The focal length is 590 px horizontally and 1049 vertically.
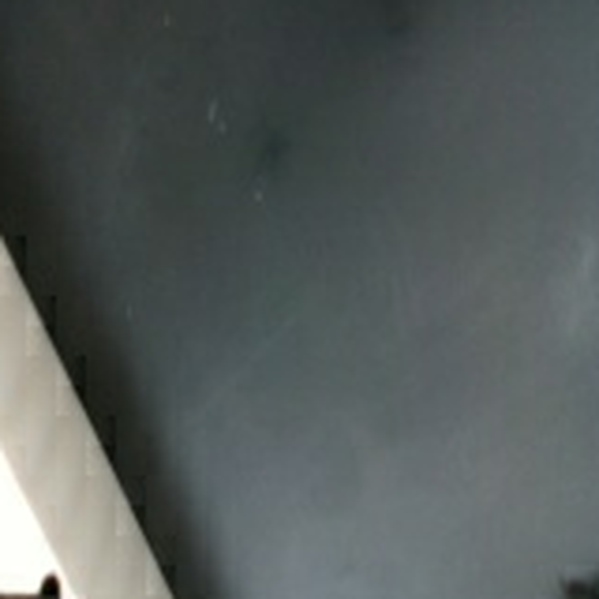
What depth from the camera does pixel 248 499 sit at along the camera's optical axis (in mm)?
163

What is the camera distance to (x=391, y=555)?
166 mm

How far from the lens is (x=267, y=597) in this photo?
170 millimetres

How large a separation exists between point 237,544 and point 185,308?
42 millimetres

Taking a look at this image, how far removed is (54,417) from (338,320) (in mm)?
73

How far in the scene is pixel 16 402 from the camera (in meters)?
0.135

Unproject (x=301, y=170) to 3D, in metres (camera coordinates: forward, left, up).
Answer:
(0.142, 0.000, 0.017)

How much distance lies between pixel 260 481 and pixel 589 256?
3.48 inches

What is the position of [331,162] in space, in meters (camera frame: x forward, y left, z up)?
(0.142, -0.008, 0.018)

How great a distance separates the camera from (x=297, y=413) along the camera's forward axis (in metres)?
0.157

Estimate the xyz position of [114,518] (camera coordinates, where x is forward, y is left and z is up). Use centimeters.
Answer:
(15.5, 4.9, -3.3)

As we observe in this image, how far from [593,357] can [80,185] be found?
0.426 ft

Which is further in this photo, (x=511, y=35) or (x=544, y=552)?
(x=544, y=552)

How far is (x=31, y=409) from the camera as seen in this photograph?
139 millimetres

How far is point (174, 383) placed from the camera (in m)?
0.155

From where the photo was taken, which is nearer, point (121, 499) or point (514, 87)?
point (514, 87)

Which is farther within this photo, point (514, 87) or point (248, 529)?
point (248, 529)

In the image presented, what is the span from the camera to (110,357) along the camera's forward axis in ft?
0.505

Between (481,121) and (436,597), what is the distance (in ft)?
0.250

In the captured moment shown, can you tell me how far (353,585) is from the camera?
16.8 cm

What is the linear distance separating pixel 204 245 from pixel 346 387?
4.2 centimetres
